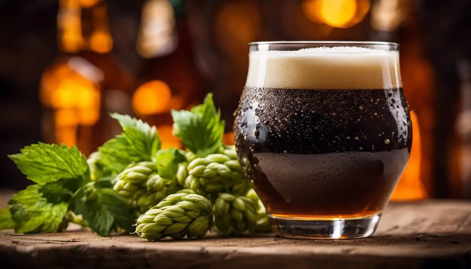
approx. length of the green hop cone at 176,217 (inches) ... 1.7
the glass of dark beer at 323,133 width (real) (inches) ... 3.8
bigger one among the glass base at 325,228 and the glass rim at 323,42 ... glass rim
depth of the glass base at 325,228 (inches) ... 22.2
